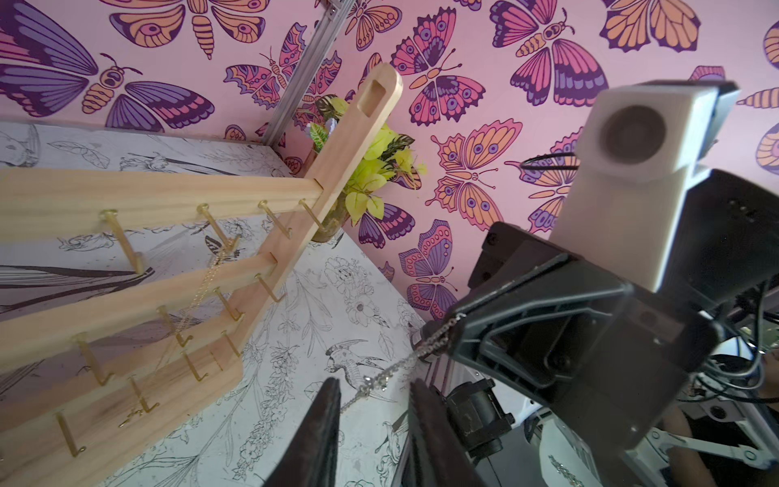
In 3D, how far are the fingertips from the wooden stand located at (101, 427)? About 300 mm.
